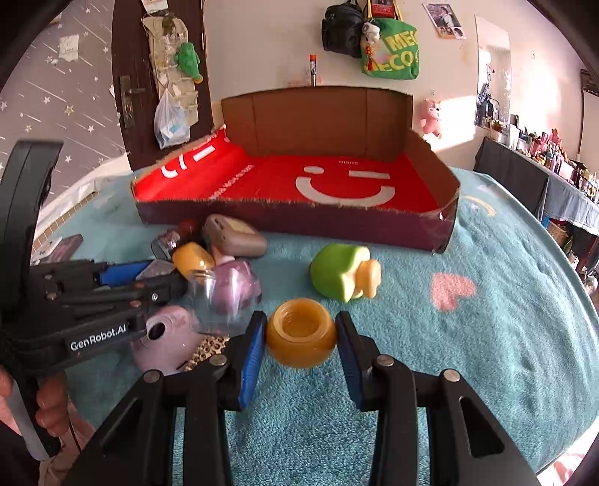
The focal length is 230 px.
The real-world distance between the small amber pot at (x=301, y=336) and the green toy at (x=343, y=272) is approximately 52 mm.
The depth of the green toy at (x=343, y=272) is 142 mm.
The spot at pixel (x=419, y=262) and the spot at pixel (x=148, y=203) are 296 mm apart.
In this image, the depth of the spot at pixel (x=166, y=416) is roughly 52 mm.
Looking at the small amber pot at (x=301, y=336) and the spot at pixel (x=419, y=262), what sits nearer the lens is the small amber pot at (x=301, y=336).
In the real scene, the spot at pixel (x=204, y=120) and the spot at pixel (x=425, y=348) are separated by 1603 mm, point to point.
